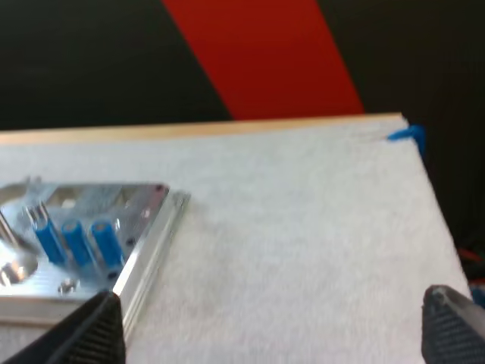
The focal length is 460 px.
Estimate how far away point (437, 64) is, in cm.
97.1
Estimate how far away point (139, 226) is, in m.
0.490
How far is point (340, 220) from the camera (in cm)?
54.6
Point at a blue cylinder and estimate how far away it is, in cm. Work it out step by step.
Pixel: (101, 229)
Opposite edges: (98, 221), (117, 264)
Apparent span = √((117 - 98)² + (264 - 221)²) = 47 px
True span ≈ 4.5 cm
Depth = focal length × true span / apparent span = 460 × 4.5 / 47 = 44.0 cm
